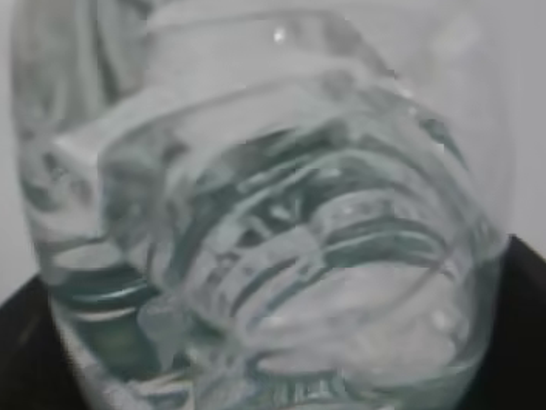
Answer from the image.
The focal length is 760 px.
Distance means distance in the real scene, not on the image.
Q1. Next, the distance between the point at 526,214 and the point at 53,367.
A1. 12.2 inches

Q2. distance camera the point at 526,214
A2. 14.4 inches

Q3. Does the point at 518,36 appear closer to the camera than the point at 48,356 in this picture? True or false?
A3. false

Q4. Depth of the point at 3,217 from the viewer?
A4. 11.2 inches

Q5. How far from the camera would you say the point at 515,279 is?
A5. 3.9 inches

